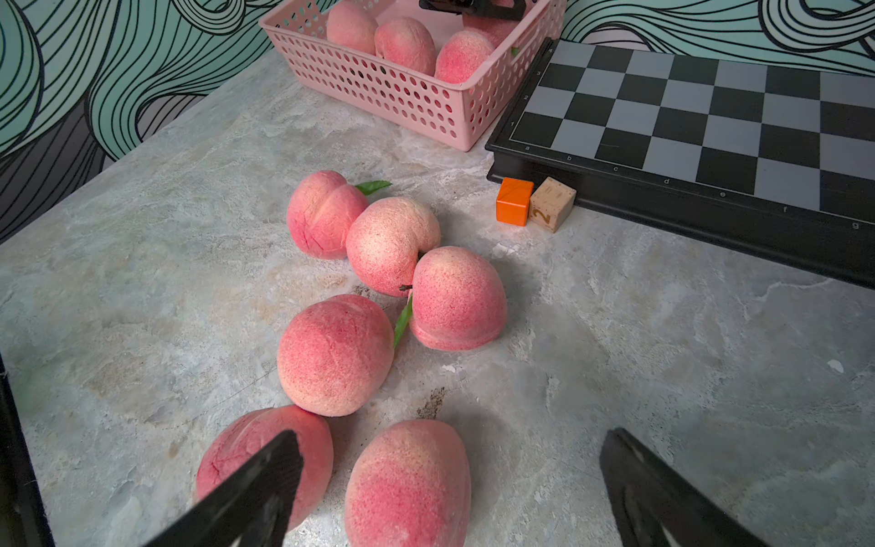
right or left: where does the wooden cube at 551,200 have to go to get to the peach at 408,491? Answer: left
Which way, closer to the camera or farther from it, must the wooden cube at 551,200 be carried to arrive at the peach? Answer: closer
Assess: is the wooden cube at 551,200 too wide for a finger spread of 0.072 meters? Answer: no
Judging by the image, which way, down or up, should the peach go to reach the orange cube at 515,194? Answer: up
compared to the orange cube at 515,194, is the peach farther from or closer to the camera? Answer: closer
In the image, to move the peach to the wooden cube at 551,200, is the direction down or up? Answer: up
